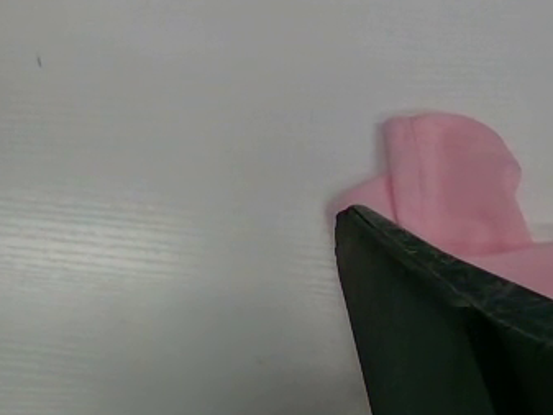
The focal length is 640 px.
**Question:** Can you see whether point (393, 300) or point (530, 240) is farther from the camera?
**Answer:** Point (530, 240).

**Question:** At what distance from the camera does point (370, 118) appear in cm?
**Answer:** About 36.3 centimeters.

**Question:** What depth does the camera see point (128, 300) at in cm?
**Answer:** About 33.1 centimeters.

**Question:** Looking at this photo, is point (386, 412) or point (506, 333) farther from where the picture was taken?
**Answer:** Point (386, 412).

